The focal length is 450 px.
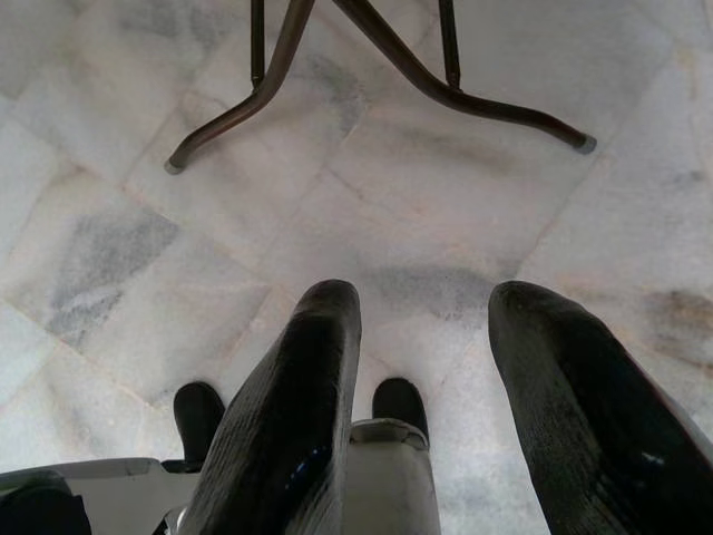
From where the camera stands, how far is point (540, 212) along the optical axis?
2.150 feet

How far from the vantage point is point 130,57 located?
31.68 inches

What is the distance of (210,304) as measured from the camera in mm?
689

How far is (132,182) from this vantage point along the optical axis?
2.456ft

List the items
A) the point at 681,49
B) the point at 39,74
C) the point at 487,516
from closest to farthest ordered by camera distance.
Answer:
1. the point at 487,516
2. the point at 681,49
3. the point at 39,74

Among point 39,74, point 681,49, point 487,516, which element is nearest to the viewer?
point 487,516

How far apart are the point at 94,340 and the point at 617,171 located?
84.0 centimetres

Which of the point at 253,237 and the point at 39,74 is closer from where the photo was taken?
the point at 253,237

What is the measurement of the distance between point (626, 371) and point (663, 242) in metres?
0.693

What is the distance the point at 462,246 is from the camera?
65.9cm

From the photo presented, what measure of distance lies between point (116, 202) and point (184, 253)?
0.520 ft

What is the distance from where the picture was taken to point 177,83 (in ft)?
2.543

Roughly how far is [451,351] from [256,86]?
447 millimetres

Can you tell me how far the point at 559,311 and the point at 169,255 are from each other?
2.362 ft

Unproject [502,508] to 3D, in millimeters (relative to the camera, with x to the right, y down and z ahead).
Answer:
(191, 326, 589)

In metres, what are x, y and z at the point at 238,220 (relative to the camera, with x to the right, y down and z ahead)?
(-0.190, -0.067, 0.711)

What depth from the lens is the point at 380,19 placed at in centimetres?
42.4

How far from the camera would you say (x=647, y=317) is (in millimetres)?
616

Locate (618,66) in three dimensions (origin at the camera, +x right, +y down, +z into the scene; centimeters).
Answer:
(40.1, -30.2, 68.5)

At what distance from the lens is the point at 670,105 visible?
0.666m

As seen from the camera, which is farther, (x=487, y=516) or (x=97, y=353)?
(x=97, y=353)

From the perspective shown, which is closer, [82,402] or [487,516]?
[487,516]

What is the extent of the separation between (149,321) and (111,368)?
0.299 ft
